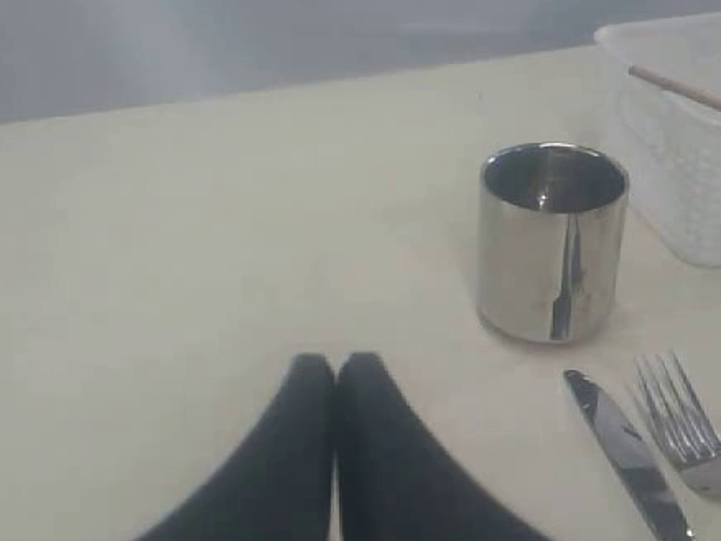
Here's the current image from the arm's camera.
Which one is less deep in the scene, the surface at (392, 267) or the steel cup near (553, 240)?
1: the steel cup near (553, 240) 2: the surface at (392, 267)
1: the steel cup near (553, 240)
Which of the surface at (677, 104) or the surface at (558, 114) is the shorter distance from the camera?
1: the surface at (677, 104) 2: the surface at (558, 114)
1: the surface at (677, 104)
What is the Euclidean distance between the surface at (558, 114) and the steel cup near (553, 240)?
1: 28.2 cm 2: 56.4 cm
1: 28.2 cm
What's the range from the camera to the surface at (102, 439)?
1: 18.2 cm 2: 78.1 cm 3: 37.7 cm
3: 37.7 cm
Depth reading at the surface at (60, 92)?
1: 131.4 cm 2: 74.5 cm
2: 74.5 cm
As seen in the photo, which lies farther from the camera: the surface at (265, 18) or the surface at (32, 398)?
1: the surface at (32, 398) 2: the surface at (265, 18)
2: the surface at (265, 18)
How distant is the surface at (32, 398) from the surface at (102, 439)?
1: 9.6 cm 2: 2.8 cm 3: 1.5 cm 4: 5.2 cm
4: 5.2 cm
